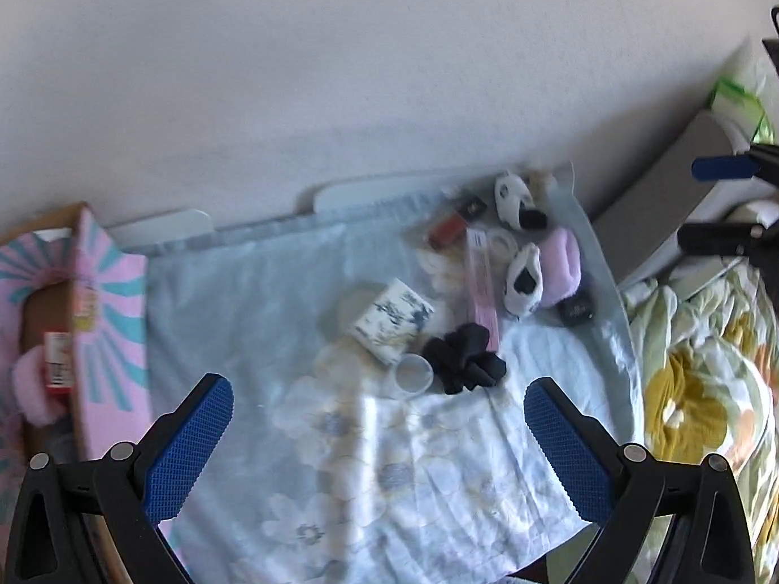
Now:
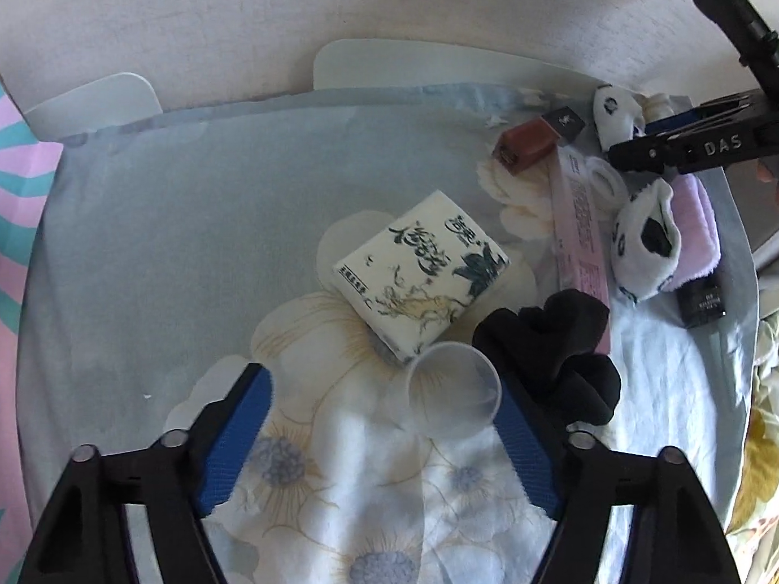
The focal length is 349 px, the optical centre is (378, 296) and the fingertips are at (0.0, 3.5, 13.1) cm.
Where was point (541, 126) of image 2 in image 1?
[455, 220]
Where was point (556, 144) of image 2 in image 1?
[466, 229]
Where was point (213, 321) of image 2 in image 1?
[291, 360]
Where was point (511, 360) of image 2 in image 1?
[440, 361]
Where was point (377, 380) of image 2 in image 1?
[378, 377]
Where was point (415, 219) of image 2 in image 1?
[386, 297]
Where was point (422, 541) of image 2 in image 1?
[413, 456]
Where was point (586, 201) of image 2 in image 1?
[484, 264]
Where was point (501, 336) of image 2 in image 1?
[434, 350]
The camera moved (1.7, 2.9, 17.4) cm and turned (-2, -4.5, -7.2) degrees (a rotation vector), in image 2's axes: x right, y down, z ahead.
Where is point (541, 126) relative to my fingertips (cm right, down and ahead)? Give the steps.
In image 1: (455, 220)
Lens distortion: too large to triangulate
Depth ≈ 20.6 cm
Right of the camera ≈ 11.5 cm
Down from the camera ≈ -12.1 cm
Offset = (right, down, depth) - fingertips = (11.5, -12.1, 20.6) - (0.0, 3.5, 13.1) = (11.5, -15.6, 7.5) cm
Between the fingers? no
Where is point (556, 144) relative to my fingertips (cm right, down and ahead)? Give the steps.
In image 1: (466, 229)
Lens distortion: too large to triangulate
Depth ≈ 20.9 cm
Right of the camera ≈ 12.7 cm
Down from the camera ≈ -10.9 cm
Offset = (right, down, depth) - fingertips = (12.7, -10.9, 20.9) - (0.0, 3.5, 13.1) = (12.7, -14.4, 7.8) cm
Between the fingers? no
